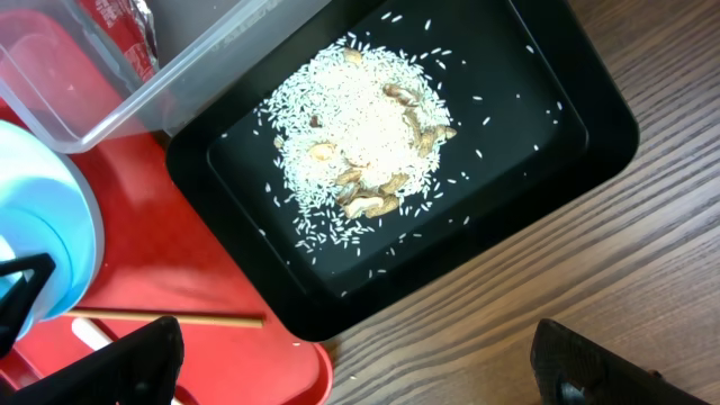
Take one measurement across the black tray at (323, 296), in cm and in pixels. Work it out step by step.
True size ≈ 27.2 cm
Edge pixels: (217, 236), (579, 27)
Size in the image = √((579 - 217)² + (236 - 27)²) = 418 px
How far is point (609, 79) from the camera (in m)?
0.210
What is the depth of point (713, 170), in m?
0.250
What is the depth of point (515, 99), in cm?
25.4
